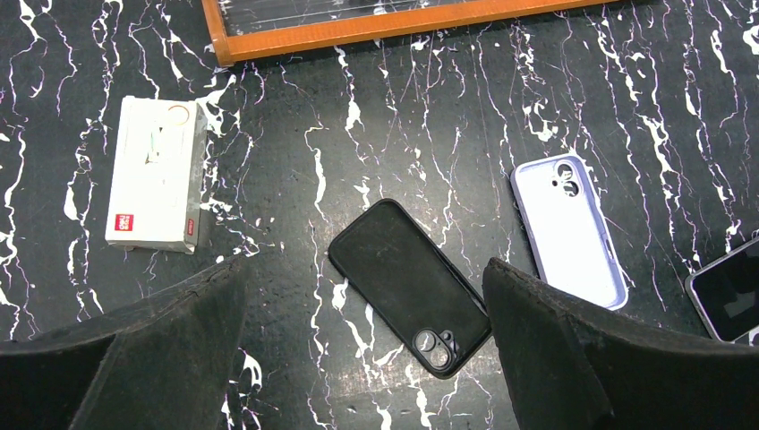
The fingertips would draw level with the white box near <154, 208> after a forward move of ten centimetres.
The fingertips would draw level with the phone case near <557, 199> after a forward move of seventeen centimetres.
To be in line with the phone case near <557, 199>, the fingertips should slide eighteen centimetres to the right.
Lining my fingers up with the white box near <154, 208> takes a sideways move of sixteen centimetres to the left.
